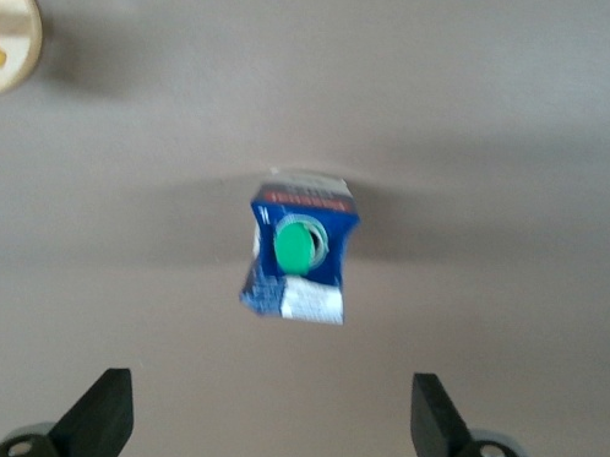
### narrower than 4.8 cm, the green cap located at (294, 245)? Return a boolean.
True

